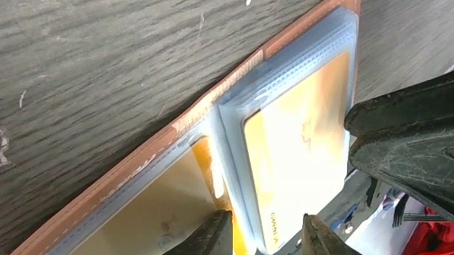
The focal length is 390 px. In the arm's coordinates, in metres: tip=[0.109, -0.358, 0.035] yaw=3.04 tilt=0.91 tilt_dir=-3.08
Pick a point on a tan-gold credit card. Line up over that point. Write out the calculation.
Tan-gold credit card: at (294, 131)
Spot straight below the gripper: (247, 209)
Error right in the picture: about 0.024 m
Error up in the picture: about 0.026 m
Picture right, in the arm's axes = (cos(yaw), sin(yaw)) = (cos(3.04), sin(3.04)) = (-0.995, 0.101)
Picture up, in the arm's axes = (-sin(yaw), cos(yaw)) = (-0.101, -0.995)
Move = error right * picture right + error up * picture up = 0.024 * (-0.995, 0.101) + 0.026 * (-0.101, -0.995) = (-0.027, -0.023) m
Target = tip + move = (0.109, -0.358) + (-0.027, -0.023) = (0.082, -0.381) m
Length of the move = sqrt((-0.027)^2 + (-0.023)^2) = 0.035 m
Lined up already (within 0.02 m)? 0.035 >= 0.02, so no
